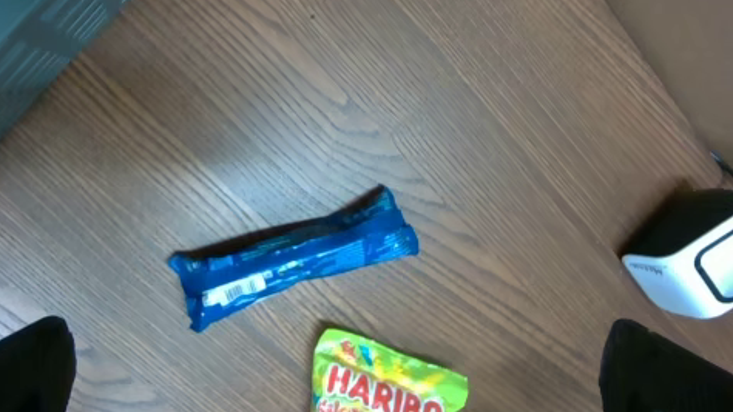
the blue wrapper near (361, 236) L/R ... Right
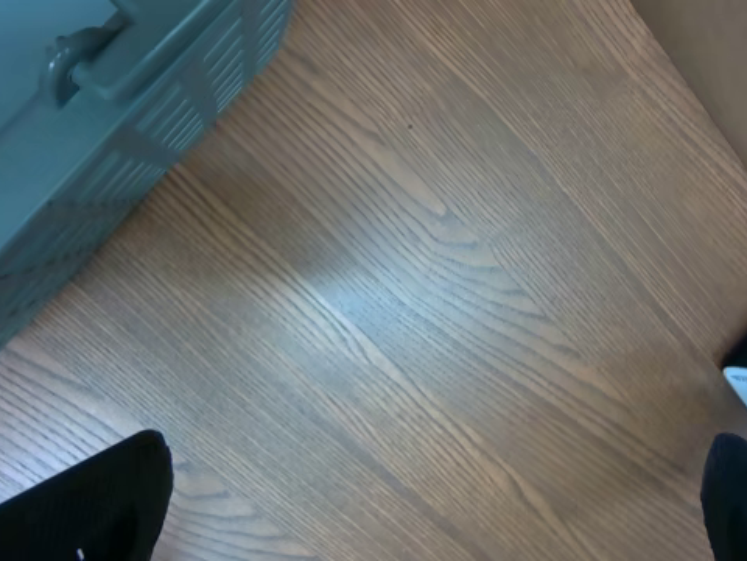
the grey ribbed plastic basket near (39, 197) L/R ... Left
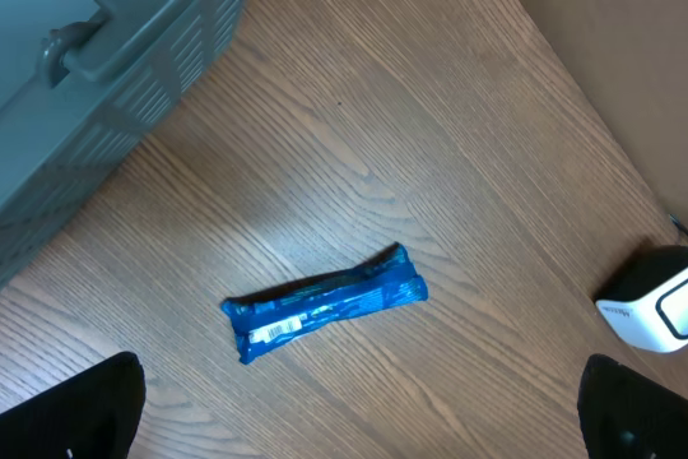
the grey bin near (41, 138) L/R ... Left
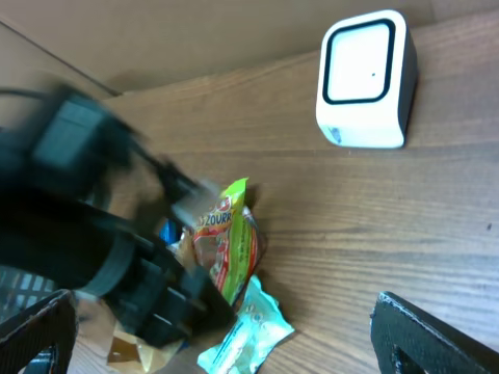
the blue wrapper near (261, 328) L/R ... Right
